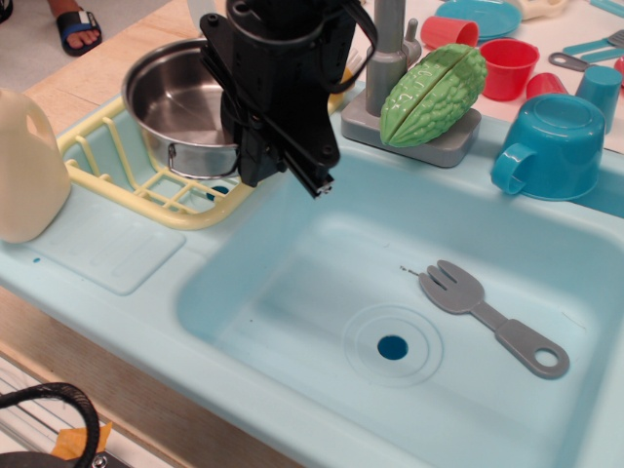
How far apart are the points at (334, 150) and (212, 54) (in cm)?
9.2
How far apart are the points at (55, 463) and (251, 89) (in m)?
0.19
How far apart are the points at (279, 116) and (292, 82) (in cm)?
1.6
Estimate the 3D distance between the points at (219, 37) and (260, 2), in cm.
6.4
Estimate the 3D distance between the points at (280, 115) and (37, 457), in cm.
19.0
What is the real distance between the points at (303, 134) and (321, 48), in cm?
3.7
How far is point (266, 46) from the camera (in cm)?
23.4
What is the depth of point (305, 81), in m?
0.26
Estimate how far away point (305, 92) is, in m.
0.27
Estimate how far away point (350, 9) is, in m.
0.24
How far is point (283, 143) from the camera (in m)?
0.28
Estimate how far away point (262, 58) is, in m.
0.24
